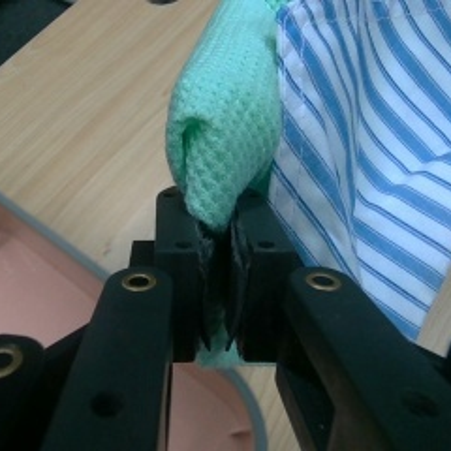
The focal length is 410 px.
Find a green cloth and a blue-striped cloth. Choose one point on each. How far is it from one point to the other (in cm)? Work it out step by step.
Green cloth: at (224, 115), depth ≈ 8.7 cm
Blue-striped cloth: at (418, 139), depth ≈ 12.1 cm
Gap across the image ≈ 6.2 cm
Depth gap = 12.1 - 8.7 = 3.4 cm
Total distance = √(gap across the image² + depth gap²) = √(6.2² + 3.4²) = 7.1 cm
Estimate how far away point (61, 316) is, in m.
0.283
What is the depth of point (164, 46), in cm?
40.3
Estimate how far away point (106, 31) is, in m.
0.428
